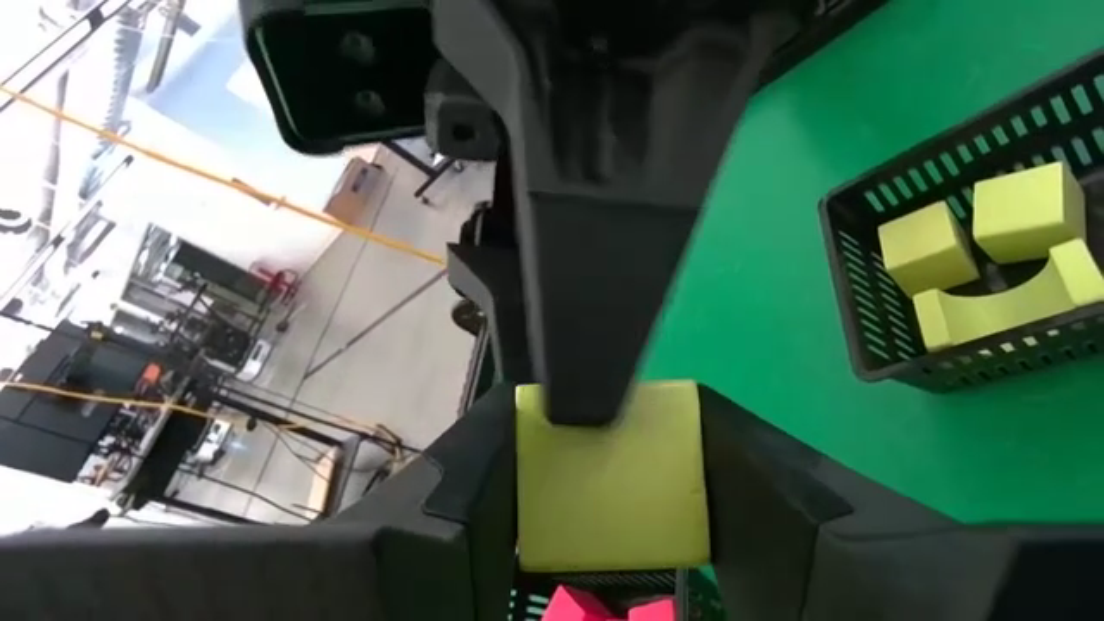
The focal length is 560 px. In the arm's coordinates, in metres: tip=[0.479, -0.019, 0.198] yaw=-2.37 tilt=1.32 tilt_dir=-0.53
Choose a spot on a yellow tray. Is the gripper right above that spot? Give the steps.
Yellow tray: at (984, 259)
Spot straight below the gripper: below the picture
Error right in the picture ≈ 0.084 m
Error up in the picture ≈ 0.145 m
Picture right, in the arm's axes = (cos(yaw), sin(yaw)) = (cos(-2.37), sin(-2.37)) = (-0.717, -0.697)
Picture up, in the arm's axes = (-sin(yaw), cos(yaw)) = (0.697, -0.717)
Move = error right * picture right + error up * picture up = 0.084 * (-0.717, -0.697) + 0.145 * (0.697, -0.717) = (0.041, -0.163) m
Goal = tip + move = (0.479, -0.019) + (0.041, -0.163) = (0.520, -0.182) m
Length of the move = sqrt(0.041^2 + (-0.163)^2) = 0.168 m
Lined up (within 0.02 m)? 0.168 >= 0.02, so no
